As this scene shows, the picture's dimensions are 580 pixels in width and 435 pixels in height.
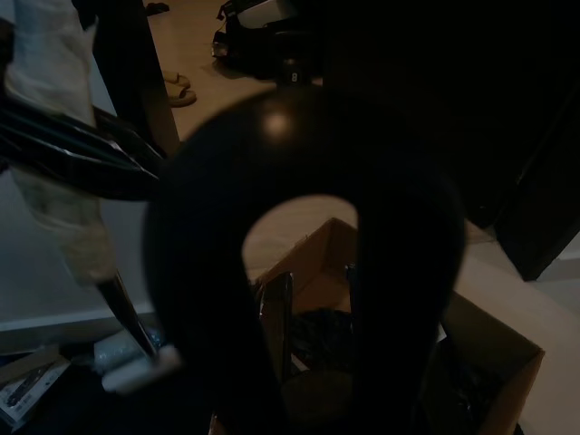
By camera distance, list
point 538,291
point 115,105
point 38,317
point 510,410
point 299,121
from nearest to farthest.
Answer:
1. point 299,121
2. point 115,105
3. point 510,410
4. point 38,317
5. point 538,291

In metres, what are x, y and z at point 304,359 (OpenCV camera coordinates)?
(0.027, 0.241, 0.629)

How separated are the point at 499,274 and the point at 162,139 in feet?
2.568

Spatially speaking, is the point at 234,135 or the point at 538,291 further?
the point at 538,291

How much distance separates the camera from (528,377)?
20.30 inches

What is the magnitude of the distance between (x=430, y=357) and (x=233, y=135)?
0.181 ft

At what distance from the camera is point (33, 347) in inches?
26.79

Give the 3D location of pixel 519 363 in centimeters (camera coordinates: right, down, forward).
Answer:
(36.5, 22.8, 57.5)

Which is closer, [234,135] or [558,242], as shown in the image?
[234,135]

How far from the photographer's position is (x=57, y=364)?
65.6cm

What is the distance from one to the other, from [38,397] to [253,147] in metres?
0.776

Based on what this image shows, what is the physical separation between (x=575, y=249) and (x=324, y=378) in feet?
3.011

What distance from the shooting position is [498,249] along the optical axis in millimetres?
887

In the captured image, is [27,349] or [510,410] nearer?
[510,410]

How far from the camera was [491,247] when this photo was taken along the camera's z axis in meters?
0.891

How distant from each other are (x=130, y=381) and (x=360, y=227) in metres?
0.659

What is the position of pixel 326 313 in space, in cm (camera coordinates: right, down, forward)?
(7.3, 17.9, 69.6)

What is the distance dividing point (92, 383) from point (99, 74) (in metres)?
0.541

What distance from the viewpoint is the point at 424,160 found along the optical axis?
0.190 ft

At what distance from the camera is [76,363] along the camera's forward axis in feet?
2.179

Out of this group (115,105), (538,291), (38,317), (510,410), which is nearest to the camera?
(115,105)

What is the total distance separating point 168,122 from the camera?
52.1 cm

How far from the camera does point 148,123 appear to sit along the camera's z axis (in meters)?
0.421
